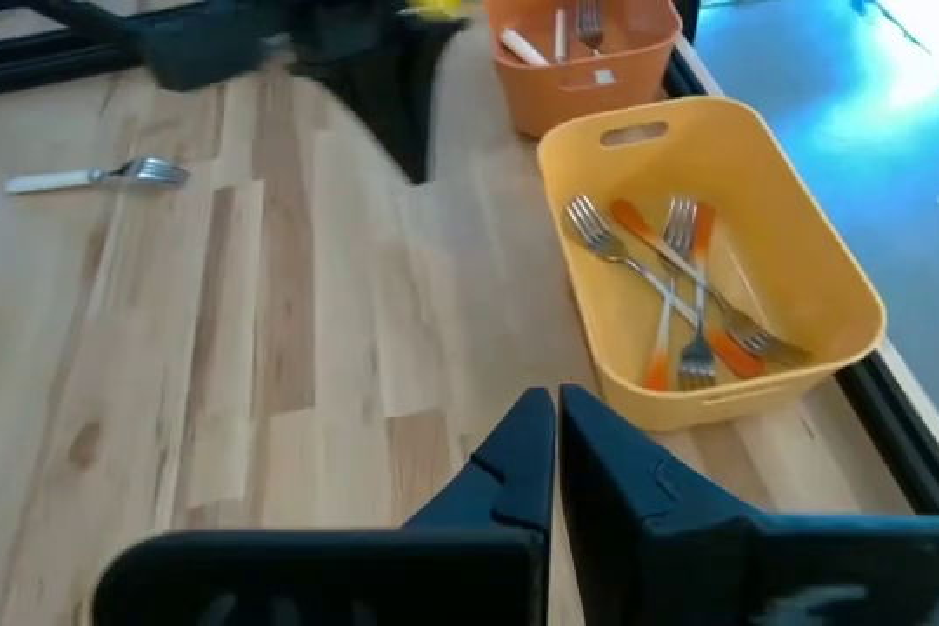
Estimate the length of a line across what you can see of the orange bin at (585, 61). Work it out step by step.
Physical size ≈ 12.9 cm
Edge pixels: (496, 69), (665, 69)
Apparent size = 665 - 496 = 169 px
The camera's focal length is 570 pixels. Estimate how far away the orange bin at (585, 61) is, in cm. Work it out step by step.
Depth = focal length * physical size / apparent size = 570 * 12.9 / 169 = 43.5 cm
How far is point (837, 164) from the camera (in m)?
1.60
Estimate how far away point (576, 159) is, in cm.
39.1
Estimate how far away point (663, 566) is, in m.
0.05
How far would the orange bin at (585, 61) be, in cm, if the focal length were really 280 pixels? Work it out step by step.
Depth = focal length * physical size / apparent size = 280 * 12.9 / 169 = 21.4 cm
